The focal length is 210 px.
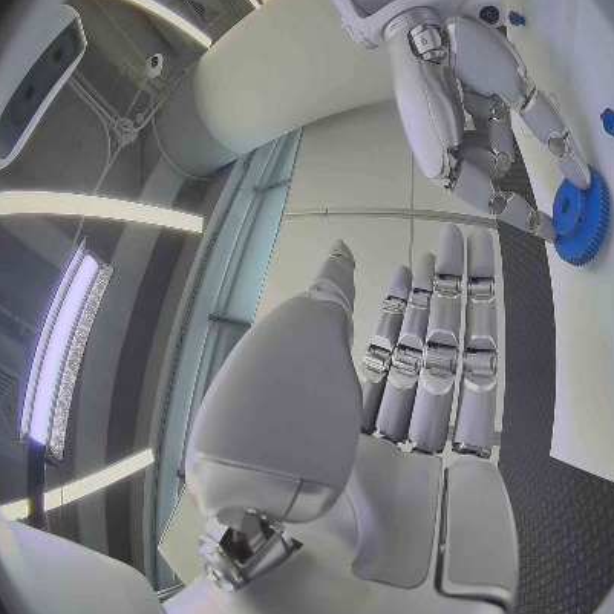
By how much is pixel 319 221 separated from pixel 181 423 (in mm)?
2025

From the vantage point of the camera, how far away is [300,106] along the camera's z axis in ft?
3.787

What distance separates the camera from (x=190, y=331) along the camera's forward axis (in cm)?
188.4

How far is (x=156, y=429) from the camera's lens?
5.108 feet

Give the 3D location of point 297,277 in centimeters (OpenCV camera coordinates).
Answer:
(-5.8, -14.3, 128.5)

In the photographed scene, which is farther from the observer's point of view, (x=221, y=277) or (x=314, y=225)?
(x=221, y=277)

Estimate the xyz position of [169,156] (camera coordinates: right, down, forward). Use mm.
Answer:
(-1238, -1046, 1464)

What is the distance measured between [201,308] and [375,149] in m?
1.892

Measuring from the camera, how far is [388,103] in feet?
3.934

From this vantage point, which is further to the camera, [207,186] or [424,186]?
[207,186]

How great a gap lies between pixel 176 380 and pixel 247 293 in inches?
38.44

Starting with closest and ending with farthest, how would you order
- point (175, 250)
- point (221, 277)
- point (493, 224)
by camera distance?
point (493, 224), point (175, 250), point (221, 277)

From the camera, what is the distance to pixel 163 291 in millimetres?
1728

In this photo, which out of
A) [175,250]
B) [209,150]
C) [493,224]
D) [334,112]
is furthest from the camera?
[175,250]

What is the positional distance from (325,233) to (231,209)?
133.9 centimetres

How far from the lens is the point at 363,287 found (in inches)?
41.45

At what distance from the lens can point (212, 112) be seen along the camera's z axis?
3.788ft

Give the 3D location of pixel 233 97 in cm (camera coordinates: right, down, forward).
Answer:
(-50.8, -108.0, 106.7)

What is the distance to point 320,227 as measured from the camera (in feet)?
4.188

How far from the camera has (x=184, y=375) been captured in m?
1.854

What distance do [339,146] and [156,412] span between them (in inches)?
91.25

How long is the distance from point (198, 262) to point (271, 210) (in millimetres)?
838
